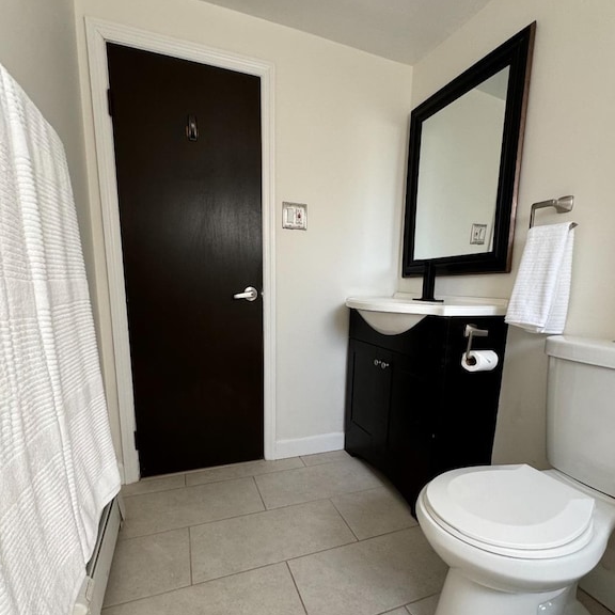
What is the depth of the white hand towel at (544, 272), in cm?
120.0
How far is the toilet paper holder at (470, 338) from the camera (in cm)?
132.0
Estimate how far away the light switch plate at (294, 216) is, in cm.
181.2
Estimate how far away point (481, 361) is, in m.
1.279
